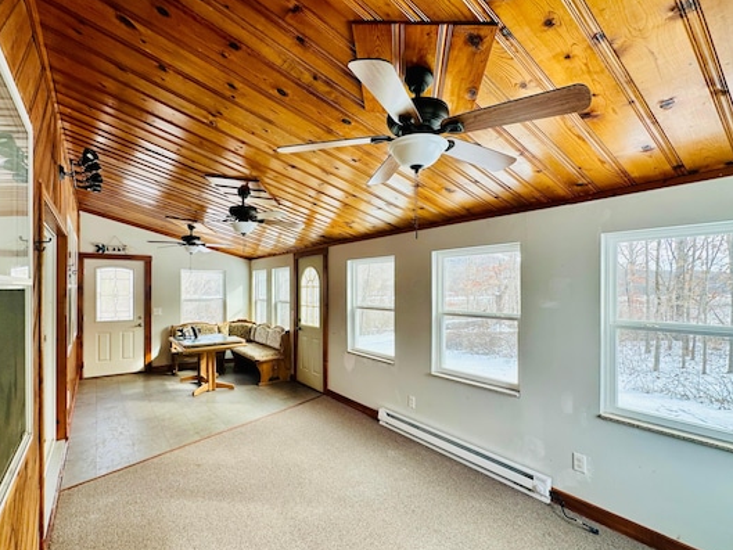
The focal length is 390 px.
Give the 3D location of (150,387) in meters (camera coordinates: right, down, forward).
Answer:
(-3.19, 1.65, 5.41)

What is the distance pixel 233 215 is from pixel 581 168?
262 centimetres

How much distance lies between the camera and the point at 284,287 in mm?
6704

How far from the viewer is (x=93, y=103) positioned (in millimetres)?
2434

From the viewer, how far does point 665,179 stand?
2.37m

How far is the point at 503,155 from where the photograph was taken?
5.64 feet

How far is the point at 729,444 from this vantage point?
216 centimetres

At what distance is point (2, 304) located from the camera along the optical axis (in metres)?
1.14

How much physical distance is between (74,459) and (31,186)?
8.89 feet

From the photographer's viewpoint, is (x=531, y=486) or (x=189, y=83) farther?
(x=531, y=486)

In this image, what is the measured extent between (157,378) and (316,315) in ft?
9.22

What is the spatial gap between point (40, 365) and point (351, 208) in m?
2.62

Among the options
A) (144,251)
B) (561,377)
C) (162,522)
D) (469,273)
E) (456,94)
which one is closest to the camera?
(456,94)

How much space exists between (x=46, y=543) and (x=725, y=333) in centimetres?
398

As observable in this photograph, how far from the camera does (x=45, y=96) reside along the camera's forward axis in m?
2.10

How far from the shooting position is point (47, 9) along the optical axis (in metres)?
1.65

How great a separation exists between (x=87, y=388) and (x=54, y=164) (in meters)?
4.07

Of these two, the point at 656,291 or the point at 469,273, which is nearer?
the point at 656,291

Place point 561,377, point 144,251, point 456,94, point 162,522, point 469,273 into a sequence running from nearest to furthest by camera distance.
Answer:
point 456,94
point 162,522
point 561,377
point 469,273
point 144,251

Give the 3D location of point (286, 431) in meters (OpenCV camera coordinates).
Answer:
(-0.84, 1.62, 3.89)

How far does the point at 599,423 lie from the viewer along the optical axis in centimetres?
261

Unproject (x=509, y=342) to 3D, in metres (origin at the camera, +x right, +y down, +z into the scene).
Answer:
(1.15, 0.56, 3.25)

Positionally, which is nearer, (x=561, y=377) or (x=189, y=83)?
(x=189, y=83)
